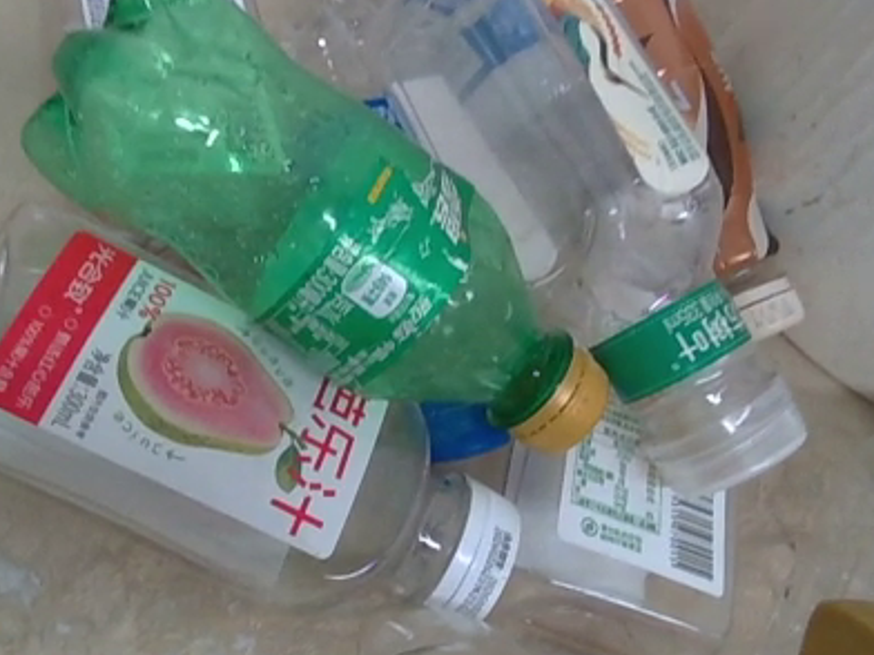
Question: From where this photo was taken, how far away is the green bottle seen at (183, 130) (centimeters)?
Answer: about 18.7 cm

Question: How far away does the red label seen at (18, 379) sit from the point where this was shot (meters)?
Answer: about 0.201 m

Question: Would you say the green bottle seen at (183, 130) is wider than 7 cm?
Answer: no

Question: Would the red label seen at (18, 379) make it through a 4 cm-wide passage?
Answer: yes

